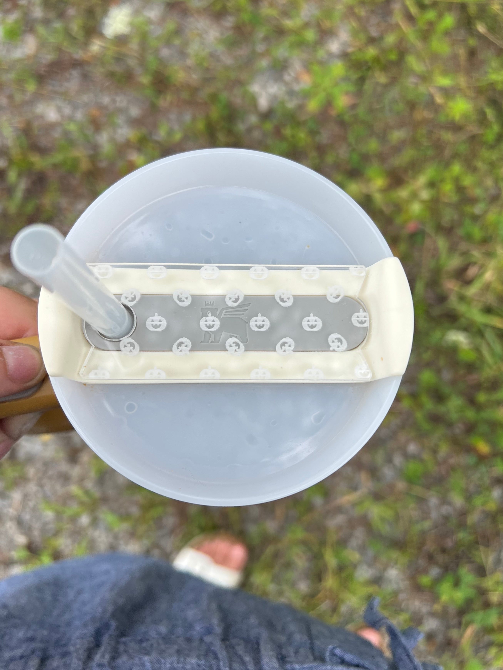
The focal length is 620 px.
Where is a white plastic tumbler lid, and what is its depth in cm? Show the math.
Location: (226, 414)
Opposite edges: (226, 149), (226, 505)
Span in pixels = 505 - 149 = 356 px
Actual span ~ 10.1 cm
Distance from the camera = focal length * actual span / span in pixels = 620 * 10.1 / 356 = 17.6 cm
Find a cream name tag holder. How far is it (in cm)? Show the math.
Location: (237, 325)
Opposite edges: (39, 333), (412, 317)
Span in pixels = sqrt((412 - 39)**2 + (333 - 317)**2) = 373 px
Actual span ~ 9.9 cm
Distance from the camera = focal length * actual span / span in pixels = 620 * 9.9 / 373 = 16.5 cm
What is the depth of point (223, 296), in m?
0.167
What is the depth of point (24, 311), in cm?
19.7
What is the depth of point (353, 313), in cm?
16.8
